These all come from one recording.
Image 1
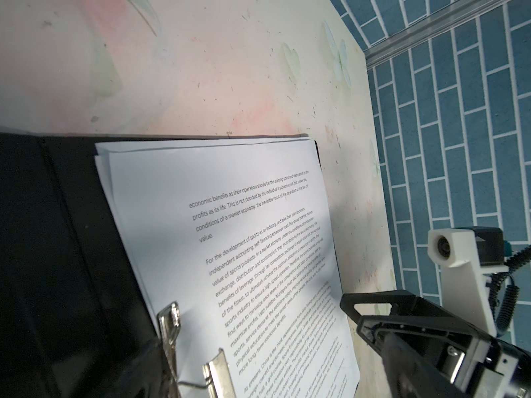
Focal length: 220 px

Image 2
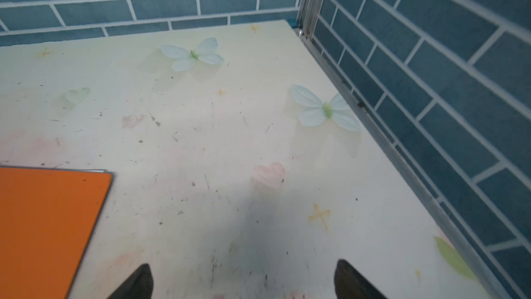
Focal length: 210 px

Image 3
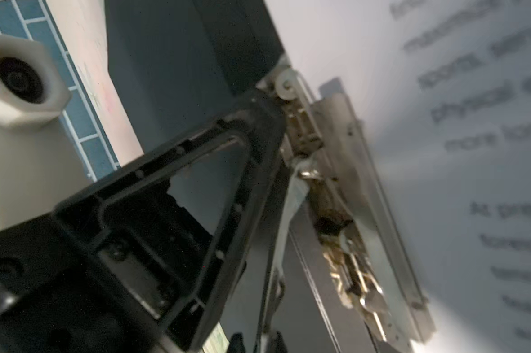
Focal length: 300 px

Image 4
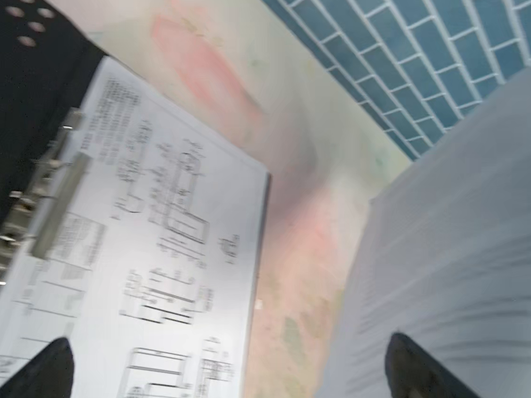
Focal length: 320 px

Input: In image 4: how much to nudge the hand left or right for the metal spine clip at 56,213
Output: 0.12 metres left
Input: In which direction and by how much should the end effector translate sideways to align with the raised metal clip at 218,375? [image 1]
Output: 0.03 metres left
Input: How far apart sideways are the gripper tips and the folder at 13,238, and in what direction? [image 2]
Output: 0.21 metres left
